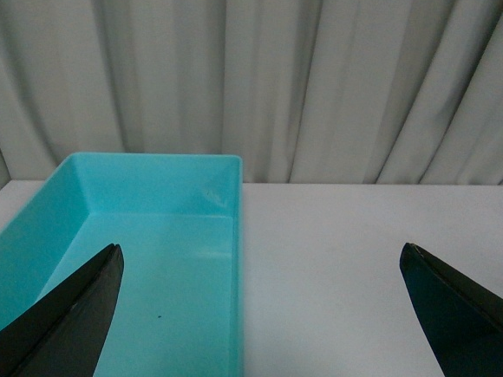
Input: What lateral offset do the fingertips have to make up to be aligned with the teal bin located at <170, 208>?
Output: The lateral move that lines the hand up with the teal bin located at <170, 208> is 0.091 m to the left.
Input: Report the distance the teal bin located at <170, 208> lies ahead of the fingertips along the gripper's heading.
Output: Moving straight along its axis, the tool tip reaches the level of the teal bin located at <170, 208> after 0.351 m.
